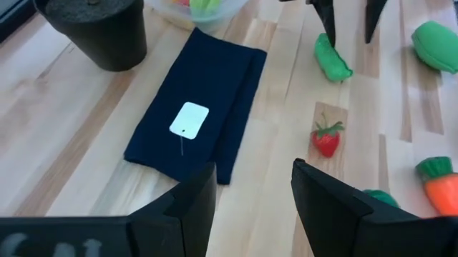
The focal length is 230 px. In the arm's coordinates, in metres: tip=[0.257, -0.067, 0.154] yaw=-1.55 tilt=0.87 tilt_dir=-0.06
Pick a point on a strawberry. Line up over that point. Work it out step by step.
Strawberry: at (325, 135)
Where the gripper would land: (226, 223)
Gap right in the image: about 0.113 m
Gap up in the image: about 0.094 m
Image right, in the arm's axes = (cos(yaw), sin(yaw)) = (cos(-1.55), sin(-1.55)) = (0.021, -1.000)
Image up, in the arm's axes = (-sin(yaw), cos(yaw)) = (1.000, 0.021)
Move = gap right * image right + gap up * image up = 0.113 * (0.021, -1.000) + 0.094 * (1.000, 0.021) = (0.096, -0.111) m
New position = tip + move = (0.257, -0.067) + (0.096, -0.111) = (0.353, -0.178) m
Length of the move = sqrt(0.096^2 + (-0.111)^2) = 0.147 m
Lined up already (within 0.02 m)? 0.147 >= 0.02, so no
